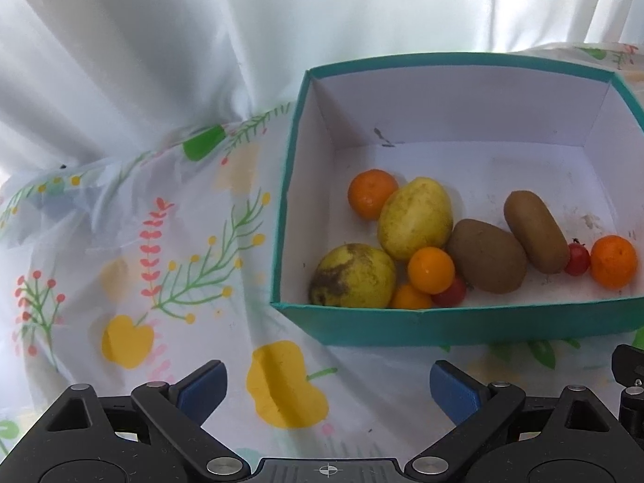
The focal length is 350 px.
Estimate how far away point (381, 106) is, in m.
0.288
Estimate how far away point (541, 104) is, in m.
0.249
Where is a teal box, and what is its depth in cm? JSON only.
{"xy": [490, 126], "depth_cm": 29.2}
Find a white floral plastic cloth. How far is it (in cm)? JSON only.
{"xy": [112, 276], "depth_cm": 35.0}
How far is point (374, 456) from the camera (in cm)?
23.9
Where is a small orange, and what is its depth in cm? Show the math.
Position in the image: (371, 187)
Edges: (356, 212), (384, 170)
Apparent size = sqrt((384 - 356)^2 + (212 - 170)^2) = 50 px
Real size: about 4.4 cm
Distance = focal length * real size / apparent size = 350 * 4.4 / 50 = 30.8 cm
